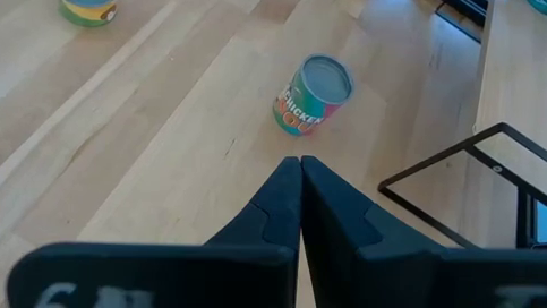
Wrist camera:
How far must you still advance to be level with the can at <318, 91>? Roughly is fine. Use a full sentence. Moving straight along its axis, the tool tip reaches the level of the can at <318, 91> after 28 centimeters.
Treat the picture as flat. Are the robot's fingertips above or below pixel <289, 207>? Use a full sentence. In the picture, the robot's fingertips are above pixel <289, 207>.
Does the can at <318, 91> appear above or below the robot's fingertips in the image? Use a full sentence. The can at <318, 91> appears above the robot's fingertips in the image.
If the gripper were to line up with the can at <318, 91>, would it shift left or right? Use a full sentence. Relative to the gripper, the can at <318, 91> is on the right.
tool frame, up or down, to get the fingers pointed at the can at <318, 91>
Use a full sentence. In the gripper frame, the vertical direction toward the can at <318, 91> is down.
